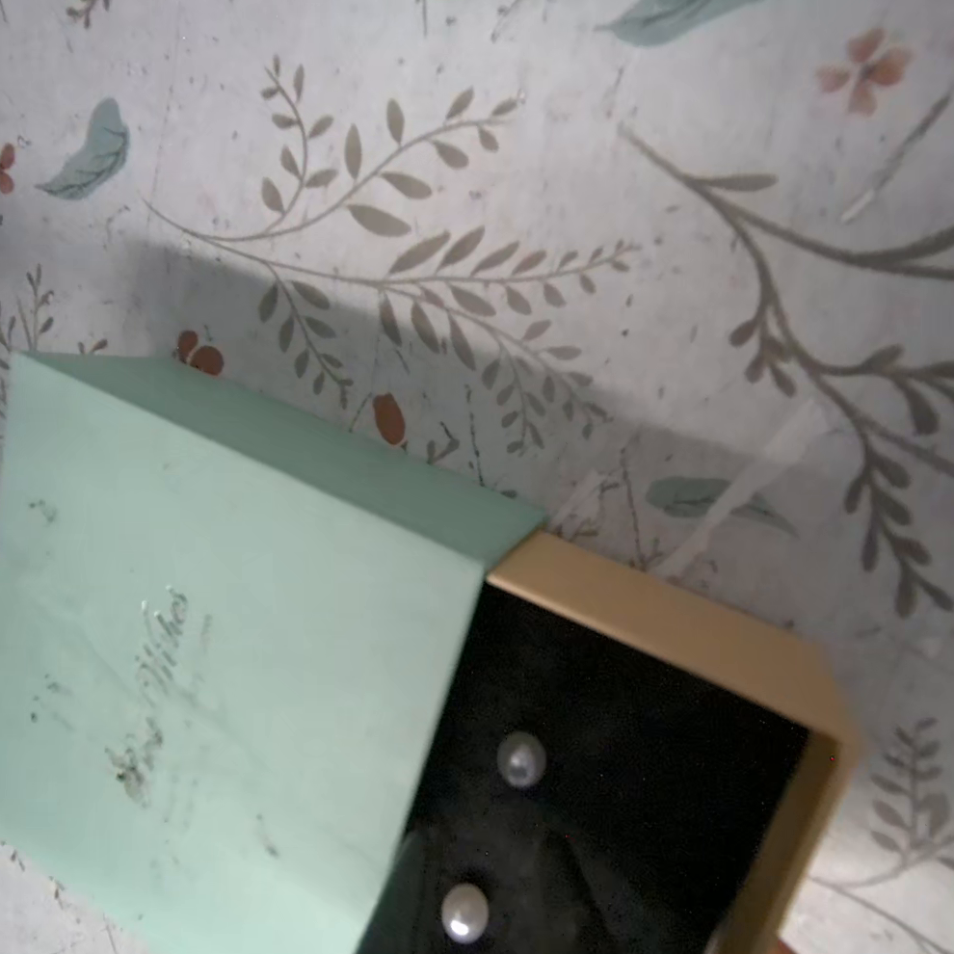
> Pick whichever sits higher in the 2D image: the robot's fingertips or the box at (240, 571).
The box at (240, 571).
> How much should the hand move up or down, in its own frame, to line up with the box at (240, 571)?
3.4cm up.
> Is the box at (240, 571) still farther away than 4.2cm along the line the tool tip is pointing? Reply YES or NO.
NO.
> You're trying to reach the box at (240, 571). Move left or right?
Left.
